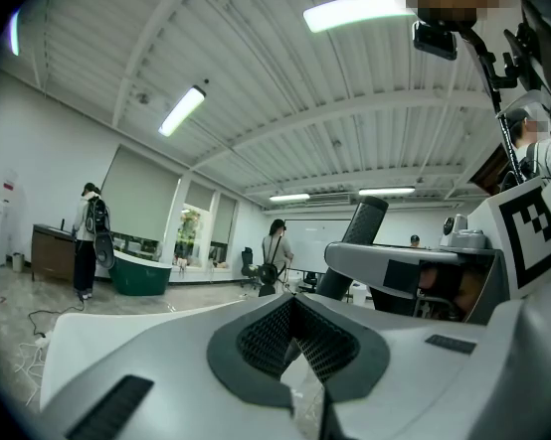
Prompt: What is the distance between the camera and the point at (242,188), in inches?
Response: ~179.0 in

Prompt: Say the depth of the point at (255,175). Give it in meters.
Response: ~3.729 m

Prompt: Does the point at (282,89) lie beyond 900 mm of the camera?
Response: yes

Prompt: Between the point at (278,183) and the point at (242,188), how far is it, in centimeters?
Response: ~127.8 cm

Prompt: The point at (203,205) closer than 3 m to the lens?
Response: no

